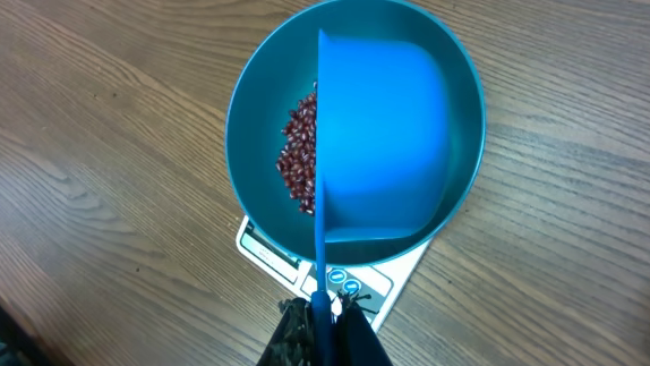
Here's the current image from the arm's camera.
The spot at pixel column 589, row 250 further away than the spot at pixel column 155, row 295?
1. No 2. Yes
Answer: 1
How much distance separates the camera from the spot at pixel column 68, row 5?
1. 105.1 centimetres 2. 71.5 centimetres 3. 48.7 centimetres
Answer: 3
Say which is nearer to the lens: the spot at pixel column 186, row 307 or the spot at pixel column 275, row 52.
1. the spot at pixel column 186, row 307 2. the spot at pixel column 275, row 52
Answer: 2
